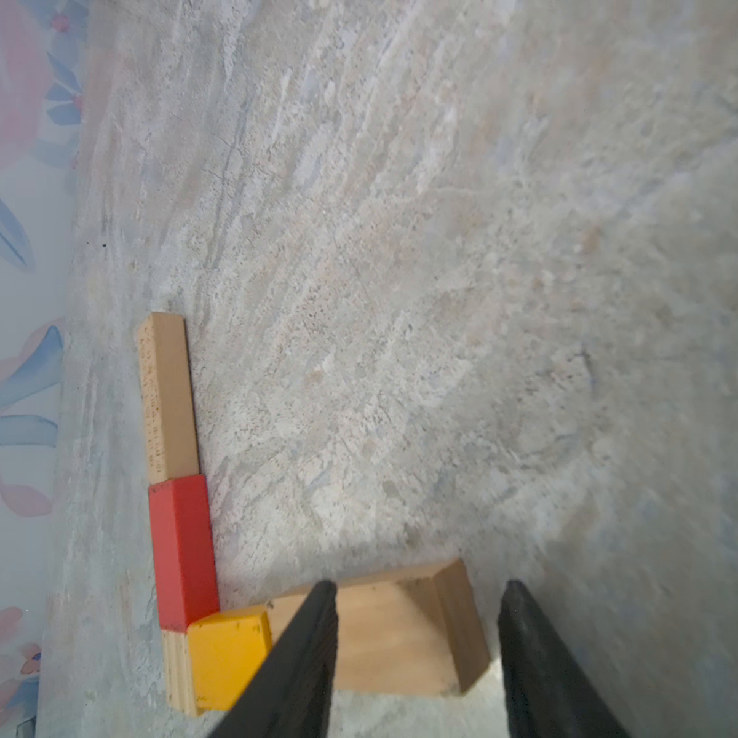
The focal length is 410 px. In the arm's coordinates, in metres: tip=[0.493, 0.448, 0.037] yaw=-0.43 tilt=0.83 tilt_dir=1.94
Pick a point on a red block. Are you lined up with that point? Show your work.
Red block: pixel (180, 513)
Where the gripper would land if lowered straight down: (432, 600)
Error right in the picture: about -0.136 m
Error up in the picture: about -0.003 m
Picture right, in the arm's axes = (cos(yaw), sin(yaw)) = (cos(-0.43), sin(-0.43)) = (0.909, -0.417)
Picture up, in the arm's axes = (-sin(yaw), cos(yaw)) = (0.417, 0.909)
Move = error right * picture right + error up * picture up = -0.136 * (0.909, -0.417) + (-0.003) * (0.417, 0.909) = (-0.125, 0.054) m
Target = tip + move = (0.493, 0.448) + (-0.125, 0.054) = (0.368, 0.502) m
Distance to move = sqrt((-0.125)^2 + 0.054^2) = 0.136 m
Lined up (within 0.02 m)? 0.136 >= 0.02, so no
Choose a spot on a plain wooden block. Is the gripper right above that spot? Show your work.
Plain wooden block: pixel (172, 447)
Where the gripper would land if lowered straight down: (432, 600)
Error right in the picture: about -0.147 m
Error up in the picture: about 0.024 m
Picture right, in the arm's axes = (cos(yaw), sin(yaw)) = (cos(-0.43), sin(-0.43)) = (0.909, -0.417)
Picture up, in the arm's axes = (-sin(yaw), cos(yaw)) = (0.417, 0.909)
Move = error right * picture right + error up * picture up = -0.147 * (0.909, -0.417) + 0.024 * (0.417, 0.909) = (-0.124, 0.083) m
Target = tip + move = (0.493, 0.448) + (-0.124, 0.083) = (0.369, 0.531) m
Distance to move = sqrt((-0.124)^2 + 0.083^2) = 0.149 m
Lined up (within 0.02 m)? 0.149 >= 0.02, so no
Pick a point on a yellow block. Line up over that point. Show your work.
Yellow block: pixel (229, 639)
Where the gripper would land if lowered straight down: (432, 600)
Error right in the picture: about -0.090 m
Error up in the picture: about -0.037 m
Picture right, in the arm's axes = (cos(yaw), sin(yaw)) = (cos(-0.43), sin(-0.43)) = (0.909, -0.417)
Picture up, in the arm's axes = (-sin(yaw), cos(yaw)) = (0.417, 0.909)
Move = error right * picture right + error up * picture up = -0.090 * (0.909, -0.417) + (-0.037) * (0.417, 0.909) = (-0.097, 0.004) m
Target = tip + move = (0.493, 0.448) + (-0.097, 0.004) = (0.396, 0.452) m
Distance to move = sqrt((-0.097)^2 + 0.004^2) = 0.097 m
Lined up already (within 0.02 m)? 0.097 >= 0.02, so no
